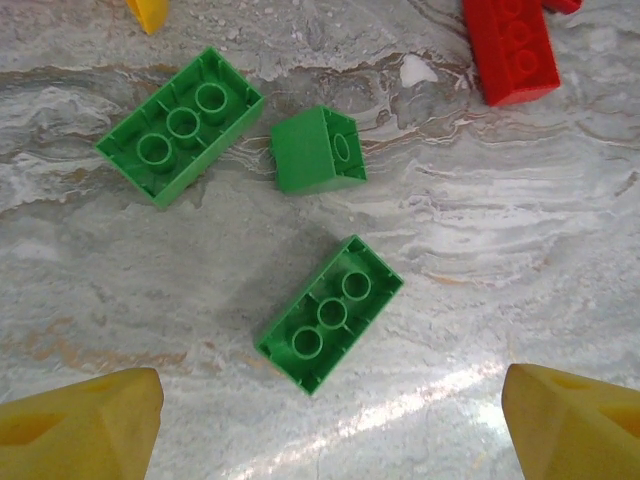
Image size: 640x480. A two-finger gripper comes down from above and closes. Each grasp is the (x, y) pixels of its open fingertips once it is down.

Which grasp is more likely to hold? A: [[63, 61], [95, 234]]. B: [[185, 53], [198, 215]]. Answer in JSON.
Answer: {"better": "B", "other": "slips"}

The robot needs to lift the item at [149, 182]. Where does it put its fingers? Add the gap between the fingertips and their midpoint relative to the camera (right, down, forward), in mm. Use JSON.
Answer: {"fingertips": [[141, 93], [232, 179]], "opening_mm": 55, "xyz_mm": [-61, -46, 175]}

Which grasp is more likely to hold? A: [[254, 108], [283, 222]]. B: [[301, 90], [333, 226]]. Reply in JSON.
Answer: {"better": "B", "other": "slips"}

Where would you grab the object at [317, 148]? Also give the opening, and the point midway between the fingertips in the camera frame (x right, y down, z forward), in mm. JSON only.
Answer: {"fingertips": [[307, 103], [330, 214]], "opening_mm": 55, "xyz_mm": [-3, -39, 186]}

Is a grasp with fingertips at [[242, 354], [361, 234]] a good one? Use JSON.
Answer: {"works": true}

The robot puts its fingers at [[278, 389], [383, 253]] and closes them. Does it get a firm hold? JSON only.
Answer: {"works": true}

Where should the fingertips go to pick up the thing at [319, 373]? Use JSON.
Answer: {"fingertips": [[280, 270], [365, 349]]}

